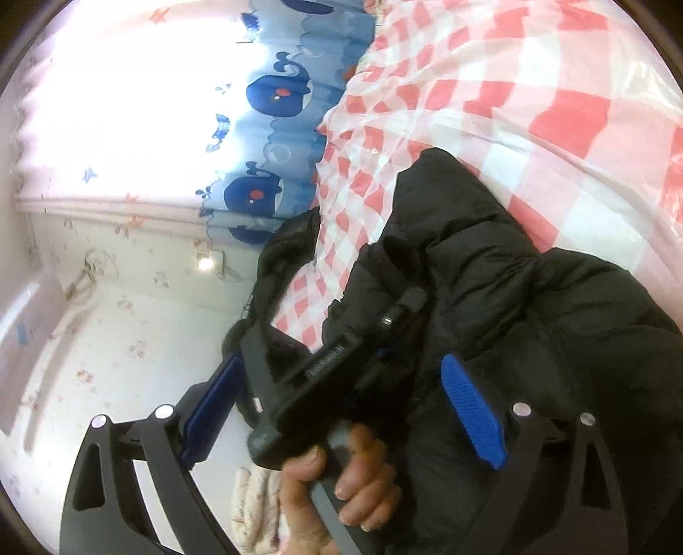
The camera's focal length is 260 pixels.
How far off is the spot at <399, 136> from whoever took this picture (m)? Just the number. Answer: 0.419
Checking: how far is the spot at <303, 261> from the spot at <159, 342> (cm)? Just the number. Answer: 87.6
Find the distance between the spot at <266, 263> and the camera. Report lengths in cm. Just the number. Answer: 97.6
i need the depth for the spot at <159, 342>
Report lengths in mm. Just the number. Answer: 1067
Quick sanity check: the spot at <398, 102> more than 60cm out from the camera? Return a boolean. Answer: False
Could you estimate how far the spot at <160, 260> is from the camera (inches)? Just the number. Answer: 45.2
